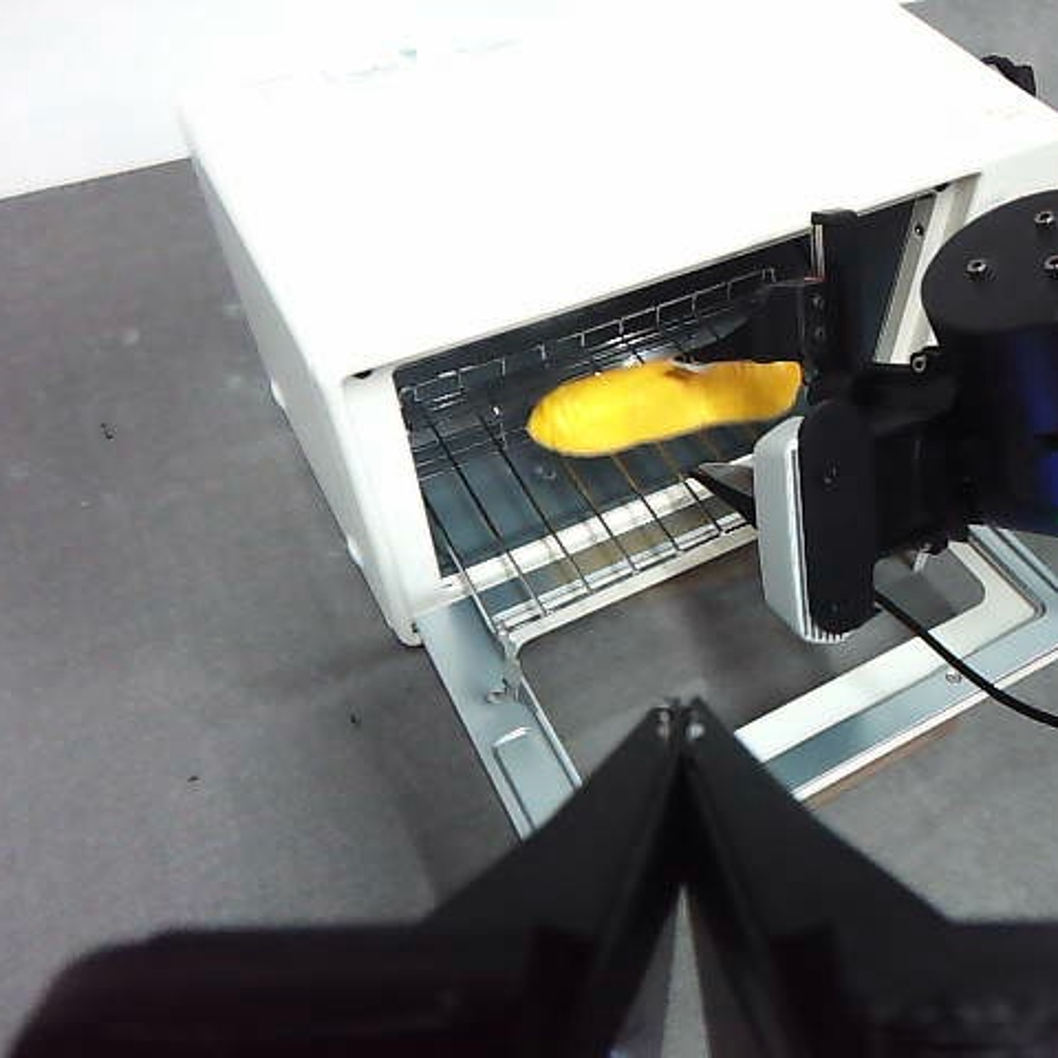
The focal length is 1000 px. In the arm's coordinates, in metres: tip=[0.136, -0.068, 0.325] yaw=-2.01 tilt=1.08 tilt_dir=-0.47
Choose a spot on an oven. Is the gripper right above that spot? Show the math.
Oven: at (618, 133)
Where the gripper would land: below the picture
Offset right in the picture ≈ -0.021 m
Offset up in the picture ≈ 0.350 m
Picture right, in the arm's axes = (cos(yaw), sin(yaw)) = (cos(-2.01), sin(-2.01)) = (-0.425, -0.905)
Picture up, in the arm's axes = (-sin(yaw), cos(yaw)) = (0.905, -0.425)
Move = offset right · picture right + offset up · picture up = -0.021 · (-0.425, -0.905) + 0.350 · (0.905, -0.425) = (0.326, -0.130) m
Goal = tip + move = (0.136, -0.068) + (0.326, -0.130) = (0.462, -0.198) m
Length of the move = √(0.326² + (-0.130)²) = 0.351 m
Lined up (within 0.02 m)? 0.351 ≥ 0.02, so no
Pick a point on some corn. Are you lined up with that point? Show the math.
Corn: at (664, 406)
Where the gripper would land: below the picture
Offset right in the picture ≈ 0.001 m
Offset up in the picture ≈ 0.283 m
Picture right, in the arm's axes = (cos(yaw), sin(yaw)) = (cos(-2.01), sin(-2.01)) = (-0.425, -0.905)
Picture up, in the arm's axes = (-sin(yaw), cos(yaw)) = (0.905, -0.425)
Move = offset right · picture right + offset up · picture up = 0.001 · (-0.425, -0.905) + 0.283 · (0.905, -0.425) = (0.256, -0.121) m
Goal = tip + move = (0.136, -0.068) + (0.256, -0.121) = (0.392, -0.189) m
Length of the move = √(0.256² + (-0.121)²) = 0.283 m
Lined up (within 0.02 m)? 0.283 ≥ 0.02, so no
